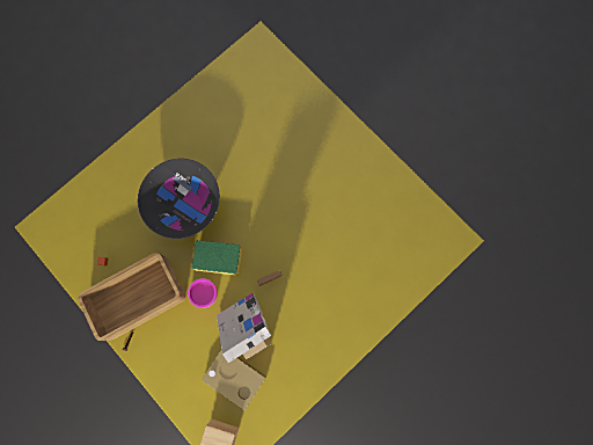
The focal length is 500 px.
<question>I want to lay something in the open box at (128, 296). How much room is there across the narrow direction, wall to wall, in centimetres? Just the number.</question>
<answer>10.2</answer>
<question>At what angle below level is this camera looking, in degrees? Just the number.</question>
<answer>79</answer>
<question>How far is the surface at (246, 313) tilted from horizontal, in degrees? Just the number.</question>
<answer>64</answer>
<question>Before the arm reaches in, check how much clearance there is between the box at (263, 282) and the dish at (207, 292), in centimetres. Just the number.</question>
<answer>9.4</answer>
